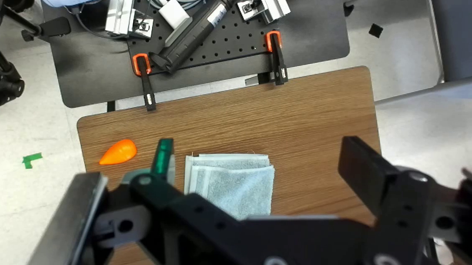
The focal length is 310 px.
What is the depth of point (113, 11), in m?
0.559
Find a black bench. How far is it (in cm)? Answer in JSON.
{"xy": [312, 31], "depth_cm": 65.5}
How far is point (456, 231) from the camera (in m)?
0.109
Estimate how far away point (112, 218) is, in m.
0.101
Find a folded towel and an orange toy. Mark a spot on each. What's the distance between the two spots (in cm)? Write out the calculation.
Folded towel: pixel (236, 183), depth ≈ 64.1 cm
Orange toy: pixel (119, 152), depth ≈ 59.1 cm
Gap across the image ≈ 24.0 cm
Depth gap = 64.1 - 59.1 = 5.0 cm
Total distance = √(gap across the image² + depth gap²) = √(24.0² + 5.0²) = 24.5 cm
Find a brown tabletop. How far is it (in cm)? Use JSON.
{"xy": [316, 111], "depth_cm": 66.3}
